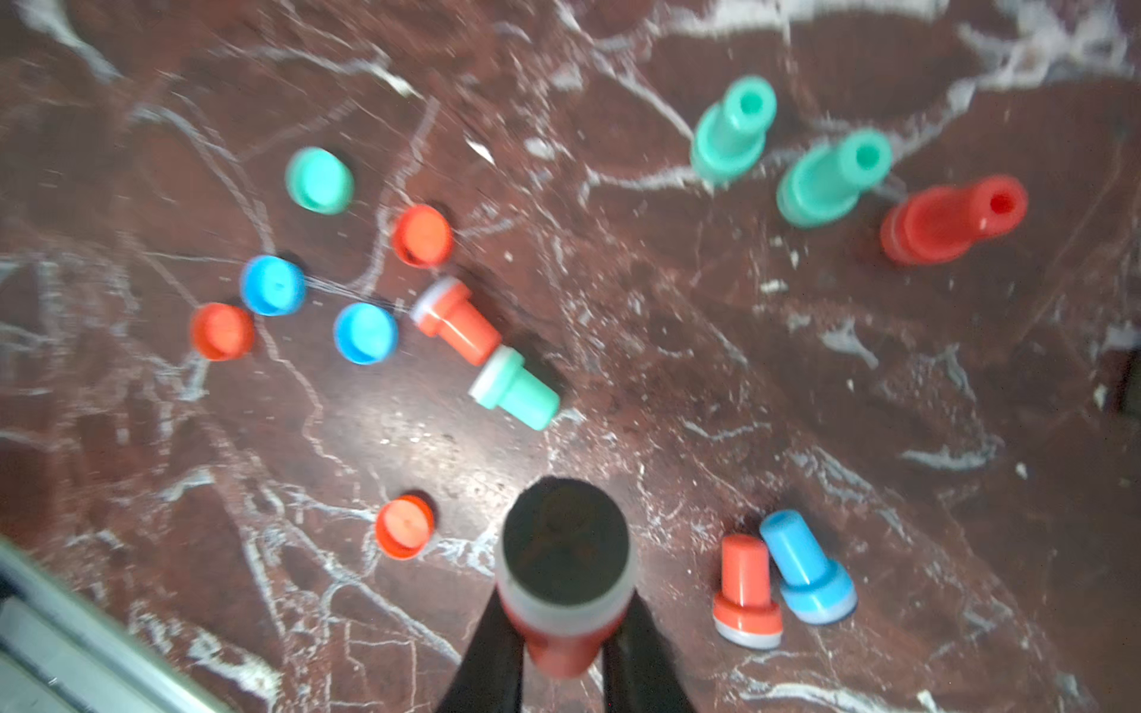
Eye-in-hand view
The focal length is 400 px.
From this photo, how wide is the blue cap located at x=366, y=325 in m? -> Roughly 0.030 m
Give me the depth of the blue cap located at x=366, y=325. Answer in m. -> Roughly 0.193 m
